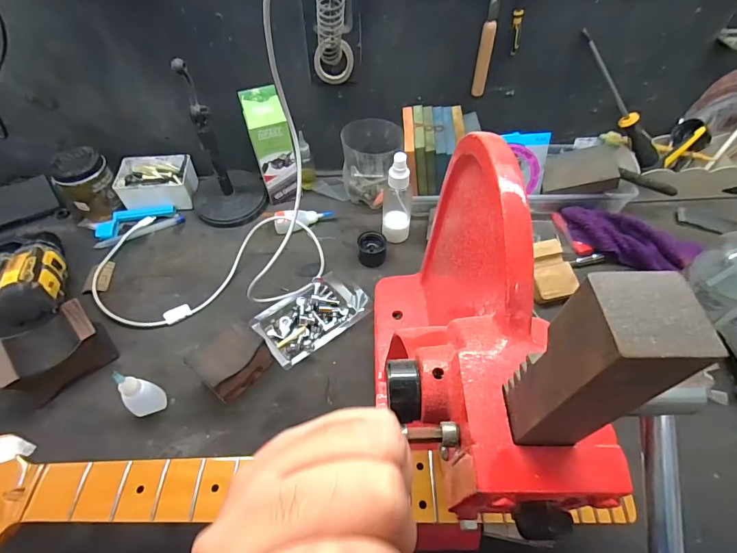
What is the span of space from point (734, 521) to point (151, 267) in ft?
2.392

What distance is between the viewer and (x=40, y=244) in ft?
1.638

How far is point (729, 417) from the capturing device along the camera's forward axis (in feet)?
1.399

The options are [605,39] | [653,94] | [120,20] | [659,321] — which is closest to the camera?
[659,321]

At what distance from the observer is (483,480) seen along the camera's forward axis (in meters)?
0.153

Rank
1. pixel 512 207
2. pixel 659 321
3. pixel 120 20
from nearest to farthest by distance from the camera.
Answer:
pixel 659 321, pixel 512 207, pixel 120 20

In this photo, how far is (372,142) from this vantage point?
1.957ft

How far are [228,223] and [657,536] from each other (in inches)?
22.77

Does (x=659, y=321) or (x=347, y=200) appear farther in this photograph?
(x=347, y=200)

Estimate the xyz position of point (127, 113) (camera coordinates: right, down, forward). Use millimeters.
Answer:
(-353, -239, 573)

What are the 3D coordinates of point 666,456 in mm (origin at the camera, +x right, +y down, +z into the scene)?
(159, 96, 209)

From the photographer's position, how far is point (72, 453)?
379 millimetres

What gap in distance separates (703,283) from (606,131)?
33.6 cm

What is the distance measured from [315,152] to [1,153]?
496 millimetres

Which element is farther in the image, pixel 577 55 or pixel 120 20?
pixel 577 55

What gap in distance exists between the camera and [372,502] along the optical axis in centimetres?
10.9

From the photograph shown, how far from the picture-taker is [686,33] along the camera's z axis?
519 millimetres

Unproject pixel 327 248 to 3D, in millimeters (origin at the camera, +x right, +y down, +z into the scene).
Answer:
(-61, -42, 572)

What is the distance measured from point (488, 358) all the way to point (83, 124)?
26.93 inches

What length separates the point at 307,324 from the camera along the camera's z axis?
488mm

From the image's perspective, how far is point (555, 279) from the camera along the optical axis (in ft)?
1.669

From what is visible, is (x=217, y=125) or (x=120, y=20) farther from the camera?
(x=217, y=125)

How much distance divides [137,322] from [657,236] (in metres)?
0.704
